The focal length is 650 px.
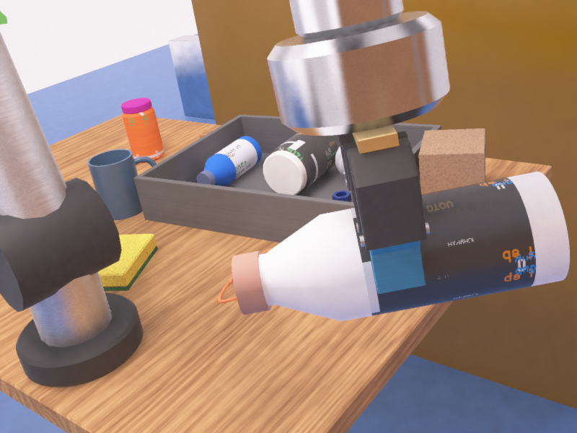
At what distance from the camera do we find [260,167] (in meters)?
1.186

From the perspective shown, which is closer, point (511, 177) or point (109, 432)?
point (511, 177)

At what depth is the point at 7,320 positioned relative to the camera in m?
0.849

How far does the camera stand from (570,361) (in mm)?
1551

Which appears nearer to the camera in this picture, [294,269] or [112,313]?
[294,269]

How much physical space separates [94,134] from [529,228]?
1.374 m

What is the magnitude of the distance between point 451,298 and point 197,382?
0.439 metres

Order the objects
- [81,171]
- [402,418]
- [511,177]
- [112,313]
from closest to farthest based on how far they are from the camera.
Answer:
[511,177]
[112,313]
[81,171]
[402,418]

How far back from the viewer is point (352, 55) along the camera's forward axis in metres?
0.249

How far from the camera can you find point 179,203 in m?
1.002

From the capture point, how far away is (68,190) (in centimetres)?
69.1

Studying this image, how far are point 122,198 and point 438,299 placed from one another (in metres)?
0.835

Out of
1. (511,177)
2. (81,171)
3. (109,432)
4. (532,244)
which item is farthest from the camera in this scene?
(81,171)

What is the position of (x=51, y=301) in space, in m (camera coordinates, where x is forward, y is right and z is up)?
(0.689, -0.251, -0.090)

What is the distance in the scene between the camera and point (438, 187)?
35.80 inches

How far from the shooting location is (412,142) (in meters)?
1.076

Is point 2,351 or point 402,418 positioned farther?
point 402,418

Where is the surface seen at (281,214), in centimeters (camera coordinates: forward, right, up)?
(90.3, -1.0, 0.3)

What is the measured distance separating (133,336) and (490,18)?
38.40 inches

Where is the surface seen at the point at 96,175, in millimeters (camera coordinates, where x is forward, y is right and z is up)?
(1047, -310, 66)

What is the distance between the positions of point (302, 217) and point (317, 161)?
185 mm

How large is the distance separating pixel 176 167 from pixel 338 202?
36.4 cm

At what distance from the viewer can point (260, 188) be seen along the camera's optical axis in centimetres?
110.2
